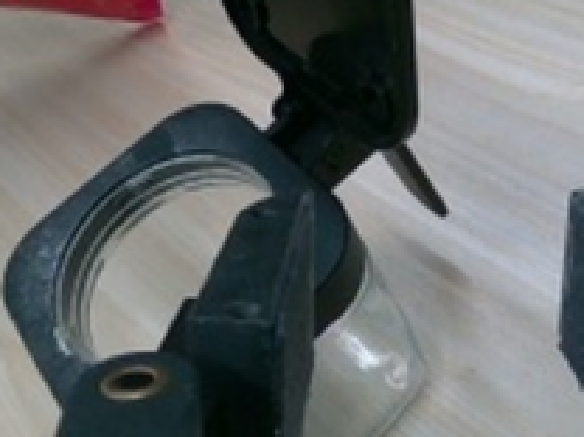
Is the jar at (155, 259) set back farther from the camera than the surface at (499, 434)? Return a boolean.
True
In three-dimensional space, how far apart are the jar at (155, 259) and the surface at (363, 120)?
That's roughly 0.147 m.
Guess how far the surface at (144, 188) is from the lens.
I'd say 0.203 m.
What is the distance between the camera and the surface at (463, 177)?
Maybe 0.263 m.
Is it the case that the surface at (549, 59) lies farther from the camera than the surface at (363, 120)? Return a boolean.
True
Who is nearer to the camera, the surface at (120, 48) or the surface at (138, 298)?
The surface at (138, 298) is the nearer one.
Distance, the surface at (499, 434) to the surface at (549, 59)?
Roughly 0.141 m in a straight line.
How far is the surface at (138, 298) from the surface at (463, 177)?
That's roughly 0.124 m.
